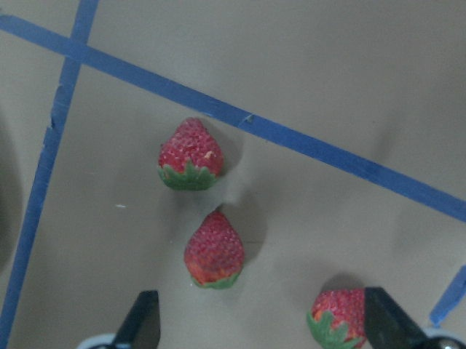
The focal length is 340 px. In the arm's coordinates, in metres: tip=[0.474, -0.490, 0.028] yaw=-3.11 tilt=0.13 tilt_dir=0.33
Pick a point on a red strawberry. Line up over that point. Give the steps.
Red strawberry: at (214, 252)
Spot straight below the gripper: (263, 269)
Error right in the picture ≈ -0.023 m
Error up in the picture ≈ 0.018 m
Picture right, in the arm's axes = (cos(yaw), sin(yaw)) = (cos(-3.11), sin(-3.11)) = (-1.000, -0.032)
Picture up, in the arm's axes = (-sin(yaw), cos(yaw)) = (0.032, -1.000)
Move = error right × picture right + error up × picture up = -0.023 × (-1.000, -0.032) + 0.018 × (0.032, -1.000) = (0.024, -0.017) m
New position = tip + move = (0.474, -0.490) + (0.024, -0.017) = (0.498, -0.507) m
Length of the move = √(0.024² + (-0.017)²) = 0.029 m
Lined up before moving (within 0.02 m)? 0.029 ≥ 0.02, so no
